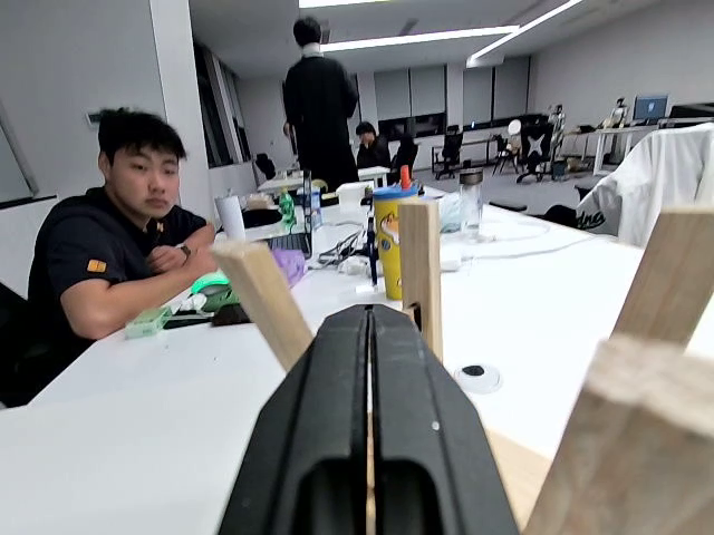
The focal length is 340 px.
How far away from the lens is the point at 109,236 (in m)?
0.809

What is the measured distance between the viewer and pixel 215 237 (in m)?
1.373

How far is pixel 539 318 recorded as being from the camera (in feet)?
1.773

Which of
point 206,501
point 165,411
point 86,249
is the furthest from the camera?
point 86,249

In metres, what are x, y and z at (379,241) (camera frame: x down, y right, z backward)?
(-0.096, 0.029, -0.638)

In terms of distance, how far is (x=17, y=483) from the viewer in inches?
13.99

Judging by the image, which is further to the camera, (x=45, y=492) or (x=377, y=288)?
(x=377, y=288)

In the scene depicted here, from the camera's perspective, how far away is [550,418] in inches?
14.02

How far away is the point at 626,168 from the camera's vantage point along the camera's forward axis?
123.6 cm

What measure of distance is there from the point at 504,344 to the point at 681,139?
4.351ft

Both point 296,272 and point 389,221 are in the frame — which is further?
point 296,272

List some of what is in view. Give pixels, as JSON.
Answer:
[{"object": "legs", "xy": [421, 274]}]

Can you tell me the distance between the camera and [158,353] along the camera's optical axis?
1.941ft

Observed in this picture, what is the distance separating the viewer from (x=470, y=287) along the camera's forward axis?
68.0 cm

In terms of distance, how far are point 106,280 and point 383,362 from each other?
2.764 feet

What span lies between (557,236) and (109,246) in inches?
43.46

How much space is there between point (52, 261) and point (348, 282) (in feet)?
2.023

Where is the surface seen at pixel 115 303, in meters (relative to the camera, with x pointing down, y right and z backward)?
(0.023, -0.504, -0.685)
